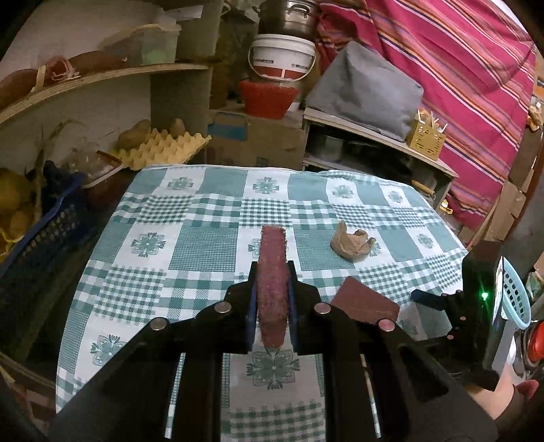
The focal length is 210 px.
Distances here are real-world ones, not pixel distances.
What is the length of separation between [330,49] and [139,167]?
3.506 ft

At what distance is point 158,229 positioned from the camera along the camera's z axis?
25.9 centimetres

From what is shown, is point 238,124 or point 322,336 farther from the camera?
point 238,124

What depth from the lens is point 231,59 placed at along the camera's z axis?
0.712m

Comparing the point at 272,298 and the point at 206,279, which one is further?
the point at 206,279

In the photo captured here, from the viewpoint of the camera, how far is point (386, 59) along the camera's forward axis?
75.2 centimetres

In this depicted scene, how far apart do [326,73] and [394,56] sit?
452mm

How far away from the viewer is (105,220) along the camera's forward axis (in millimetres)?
338

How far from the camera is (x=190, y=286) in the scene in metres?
0.206

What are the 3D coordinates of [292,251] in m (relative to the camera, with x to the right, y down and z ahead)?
(0.027, 0.045, 0.273)

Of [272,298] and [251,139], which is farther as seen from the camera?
[251,139]

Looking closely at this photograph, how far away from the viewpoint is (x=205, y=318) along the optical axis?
0.066 meters

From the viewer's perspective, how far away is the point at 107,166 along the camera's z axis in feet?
1.161

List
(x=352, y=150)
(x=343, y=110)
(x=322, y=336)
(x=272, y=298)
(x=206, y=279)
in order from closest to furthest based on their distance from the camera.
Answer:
1. (x=322, y=336)
2. (x=272, y=298)
3. (x=206, y=279)
4. (x=343, y=110)
5. (x=352, y=150)

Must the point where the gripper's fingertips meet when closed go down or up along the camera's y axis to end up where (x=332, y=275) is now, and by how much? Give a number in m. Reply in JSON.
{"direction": "down", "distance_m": 0.039}

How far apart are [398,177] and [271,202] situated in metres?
0.741

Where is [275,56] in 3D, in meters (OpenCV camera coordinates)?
(0.017, -0.685, 0.706)

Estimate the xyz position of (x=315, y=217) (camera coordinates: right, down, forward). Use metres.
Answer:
(0.070, 0.001, 0.336)

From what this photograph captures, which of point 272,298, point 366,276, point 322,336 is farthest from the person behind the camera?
point 366,276

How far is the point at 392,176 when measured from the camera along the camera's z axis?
825mm

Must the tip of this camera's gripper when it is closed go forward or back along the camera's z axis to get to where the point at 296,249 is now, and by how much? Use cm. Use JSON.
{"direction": "forward", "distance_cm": 14.4}

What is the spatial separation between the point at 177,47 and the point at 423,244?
889mm

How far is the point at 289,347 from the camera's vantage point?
0.171 metres

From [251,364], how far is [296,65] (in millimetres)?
992

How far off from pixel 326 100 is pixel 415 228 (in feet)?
2.405

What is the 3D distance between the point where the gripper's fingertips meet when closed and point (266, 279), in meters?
0.036

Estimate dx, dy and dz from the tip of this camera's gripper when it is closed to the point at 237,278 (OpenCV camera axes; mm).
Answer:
(-38, 35, 96)
